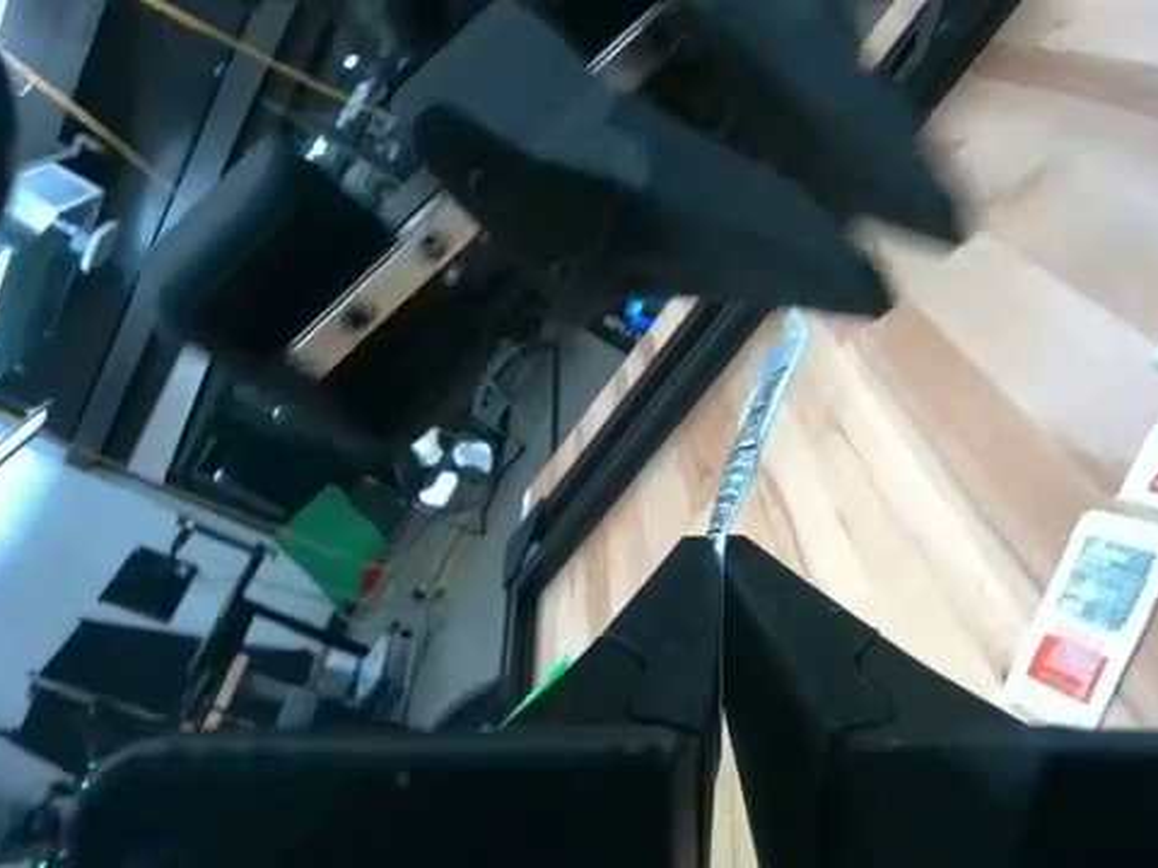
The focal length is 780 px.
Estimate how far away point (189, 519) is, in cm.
453.4
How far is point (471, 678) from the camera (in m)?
3.437
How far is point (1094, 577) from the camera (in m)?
0.229
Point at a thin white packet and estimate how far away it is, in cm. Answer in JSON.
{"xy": [1120, 550], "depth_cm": 22.6}
